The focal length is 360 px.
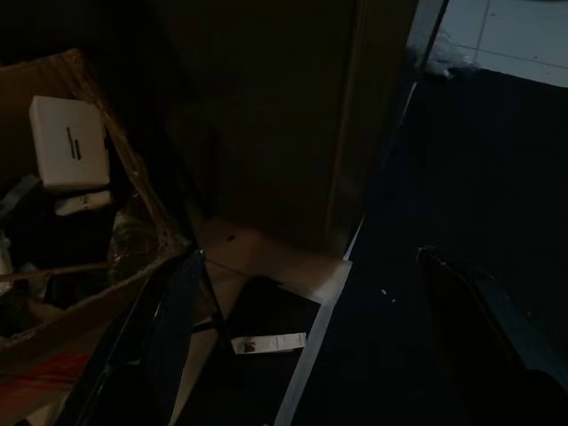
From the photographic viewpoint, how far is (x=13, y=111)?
0.421 metres

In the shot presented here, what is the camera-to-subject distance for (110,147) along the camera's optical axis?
1.453 ft

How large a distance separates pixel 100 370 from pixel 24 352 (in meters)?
0.255

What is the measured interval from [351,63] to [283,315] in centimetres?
56.2

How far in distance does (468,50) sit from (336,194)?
0.973 m

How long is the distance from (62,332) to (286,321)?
0.576 metres

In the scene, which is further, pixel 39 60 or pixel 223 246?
pixel 223 246

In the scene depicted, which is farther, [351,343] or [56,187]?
[351,343]

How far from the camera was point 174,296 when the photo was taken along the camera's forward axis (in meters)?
0.082

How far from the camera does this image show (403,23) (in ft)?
1.149

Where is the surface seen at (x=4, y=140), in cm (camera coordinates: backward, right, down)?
(-43.8, -34.5, -8.5)

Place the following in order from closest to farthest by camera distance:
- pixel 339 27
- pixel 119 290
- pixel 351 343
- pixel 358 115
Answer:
pixel 119 290, pixel 339 27, pixel 358 115, pixel 351 343

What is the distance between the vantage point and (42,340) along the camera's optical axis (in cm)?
25.5

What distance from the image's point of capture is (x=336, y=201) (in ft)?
2.158

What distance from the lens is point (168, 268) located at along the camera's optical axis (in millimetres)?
92

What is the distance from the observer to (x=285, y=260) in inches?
33.90

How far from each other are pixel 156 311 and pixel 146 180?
10.58 inches

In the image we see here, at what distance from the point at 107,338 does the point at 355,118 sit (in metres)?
0.453

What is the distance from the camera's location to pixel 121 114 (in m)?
0.417

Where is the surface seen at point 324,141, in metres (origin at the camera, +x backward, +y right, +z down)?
(-0.542, 0.059, -0.103)

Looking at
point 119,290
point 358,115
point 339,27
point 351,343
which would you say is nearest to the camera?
point 119,290

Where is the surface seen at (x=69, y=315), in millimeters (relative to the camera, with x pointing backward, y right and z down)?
(-249, -151, 74)
